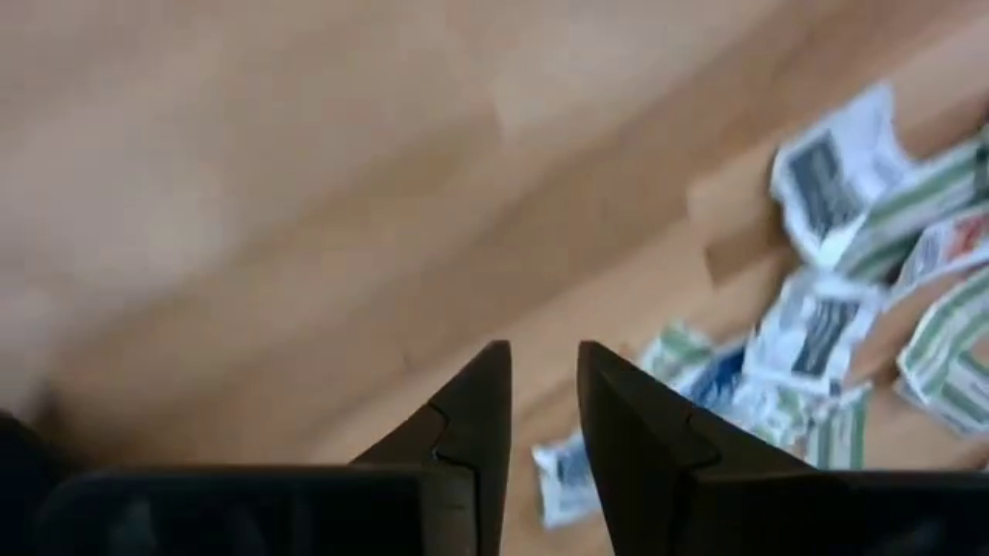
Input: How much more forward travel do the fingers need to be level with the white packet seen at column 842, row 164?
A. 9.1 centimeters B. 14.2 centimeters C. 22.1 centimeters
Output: A
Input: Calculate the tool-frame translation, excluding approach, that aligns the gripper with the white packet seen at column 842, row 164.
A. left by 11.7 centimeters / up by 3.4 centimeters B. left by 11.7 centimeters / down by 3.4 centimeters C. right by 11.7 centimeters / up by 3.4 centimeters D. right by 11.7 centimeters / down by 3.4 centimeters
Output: C
